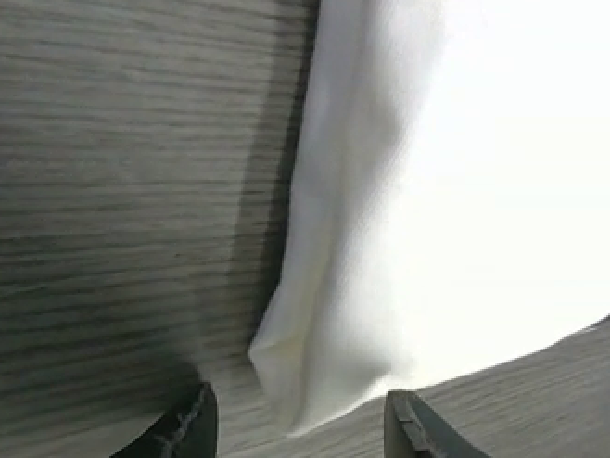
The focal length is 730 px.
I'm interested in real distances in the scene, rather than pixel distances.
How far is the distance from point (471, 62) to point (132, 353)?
0.080 meters

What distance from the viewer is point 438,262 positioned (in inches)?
5.89

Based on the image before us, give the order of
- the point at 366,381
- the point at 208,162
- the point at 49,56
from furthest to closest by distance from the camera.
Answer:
the point at 366,381, the point at 208,162, the point at 49,56

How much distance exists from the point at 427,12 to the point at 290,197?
0.042 meters

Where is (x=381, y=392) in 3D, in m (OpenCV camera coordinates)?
(0.016, 0.035, 0.154)

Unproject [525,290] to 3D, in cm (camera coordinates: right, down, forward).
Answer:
(5.6, 1.6, 18.4)

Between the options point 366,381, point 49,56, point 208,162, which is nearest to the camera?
point 49,56

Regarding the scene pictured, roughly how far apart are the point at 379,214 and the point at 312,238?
0.051 ft

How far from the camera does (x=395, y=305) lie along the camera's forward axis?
0.144m

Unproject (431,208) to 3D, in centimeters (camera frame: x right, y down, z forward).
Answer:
(2.4, -0.4, 14.0)

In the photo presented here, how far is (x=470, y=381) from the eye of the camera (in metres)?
0.216

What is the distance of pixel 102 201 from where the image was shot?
11.6 cm

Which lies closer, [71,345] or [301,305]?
[71,345]

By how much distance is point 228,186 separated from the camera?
130 millimetres

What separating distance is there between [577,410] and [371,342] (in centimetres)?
17.8

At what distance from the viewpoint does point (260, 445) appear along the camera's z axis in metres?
0.164

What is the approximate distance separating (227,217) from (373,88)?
0.034m

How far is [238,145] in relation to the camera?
128 millimetres

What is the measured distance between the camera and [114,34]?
10.7cm

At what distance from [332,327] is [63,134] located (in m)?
0.058

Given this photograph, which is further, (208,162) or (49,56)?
(208,162)

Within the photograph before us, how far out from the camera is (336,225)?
5.16 inches

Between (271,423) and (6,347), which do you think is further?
(271,423)
